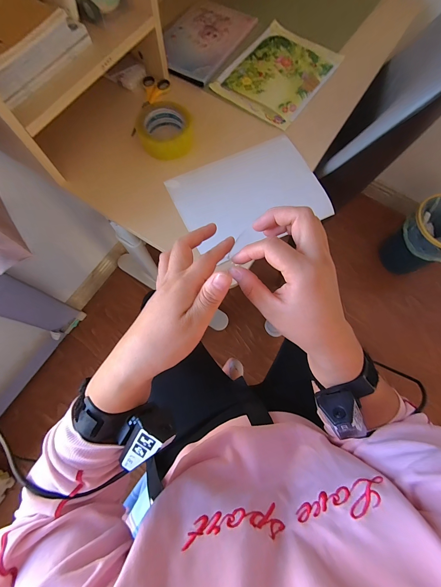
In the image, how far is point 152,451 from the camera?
0.231 meters

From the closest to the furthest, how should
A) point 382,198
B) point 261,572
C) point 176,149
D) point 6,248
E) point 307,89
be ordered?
point 261,572 → point 6,248 → point 176,149 → point 307,89 → point 382,198

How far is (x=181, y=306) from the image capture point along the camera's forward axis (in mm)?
212

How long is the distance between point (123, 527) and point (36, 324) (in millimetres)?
886

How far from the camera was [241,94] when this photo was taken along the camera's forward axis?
0.571m

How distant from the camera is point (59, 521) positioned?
0.758 ft

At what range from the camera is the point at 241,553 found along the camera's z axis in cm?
20.3

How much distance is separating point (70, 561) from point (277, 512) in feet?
0.598

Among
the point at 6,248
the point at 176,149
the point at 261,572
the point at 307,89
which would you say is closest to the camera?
the point at 261,572

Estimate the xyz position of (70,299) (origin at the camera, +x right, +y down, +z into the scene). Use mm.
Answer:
(-612, 23, 1051)

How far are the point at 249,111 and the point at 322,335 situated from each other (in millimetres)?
548

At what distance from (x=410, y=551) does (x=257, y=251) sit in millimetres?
245

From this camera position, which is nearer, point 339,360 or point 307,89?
point 339,360

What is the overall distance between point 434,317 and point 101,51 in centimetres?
142.7

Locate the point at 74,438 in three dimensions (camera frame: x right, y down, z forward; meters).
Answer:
(-0.134, 0.132, 0.235)

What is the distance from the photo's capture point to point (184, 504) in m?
0.258

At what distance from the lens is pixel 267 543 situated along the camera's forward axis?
220 mm

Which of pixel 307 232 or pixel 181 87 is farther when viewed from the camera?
pixel 181 87

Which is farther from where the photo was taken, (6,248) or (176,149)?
(176,149)

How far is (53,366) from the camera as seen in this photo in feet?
3.459

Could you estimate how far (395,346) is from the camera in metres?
1.113

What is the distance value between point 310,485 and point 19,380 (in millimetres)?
1108

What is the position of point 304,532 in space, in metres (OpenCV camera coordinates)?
(0.073, 0.209, 0.225)
